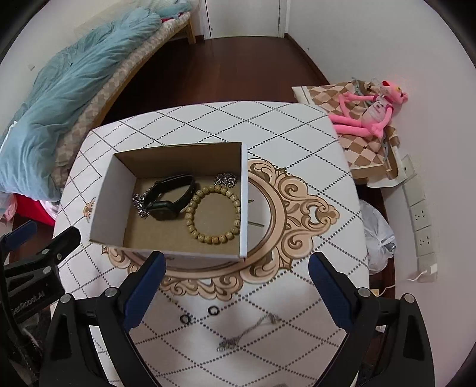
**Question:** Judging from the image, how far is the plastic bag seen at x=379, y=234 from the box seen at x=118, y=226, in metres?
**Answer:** 0.691 m

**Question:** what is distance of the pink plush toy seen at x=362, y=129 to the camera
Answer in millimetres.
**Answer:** 533 mm

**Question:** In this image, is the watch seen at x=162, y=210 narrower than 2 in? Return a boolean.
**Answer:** false

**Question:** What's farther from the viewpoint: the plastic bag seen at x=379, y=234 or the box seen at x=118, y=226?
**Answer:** the plastic bag

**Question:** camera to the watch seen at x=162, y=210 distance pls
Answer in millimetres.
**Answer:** 212 mm

